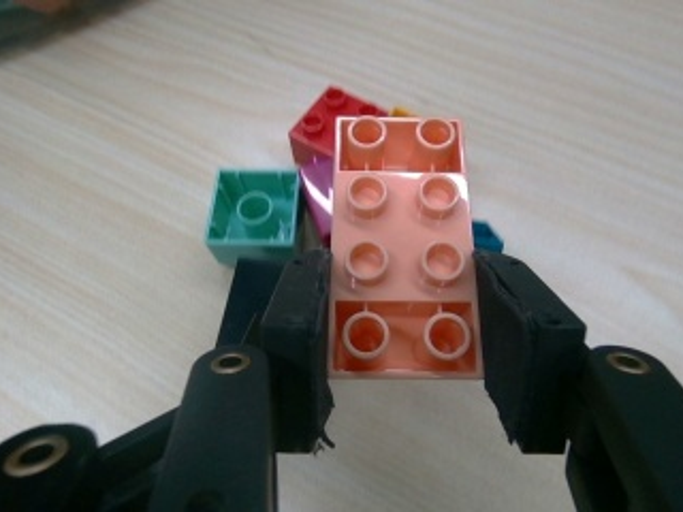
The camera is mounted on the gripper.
Between the spot at (506, 231) and the spot at (457, 233), the greater distance from the camera belongs to the spot at (506, 231).
Of the spot at (609, 316) and the spot at (577, 139), the one sitting further away is the spot at (577, 139).
Measured from the camera, the spot at (118, 385) is 16.8 centimetres away.
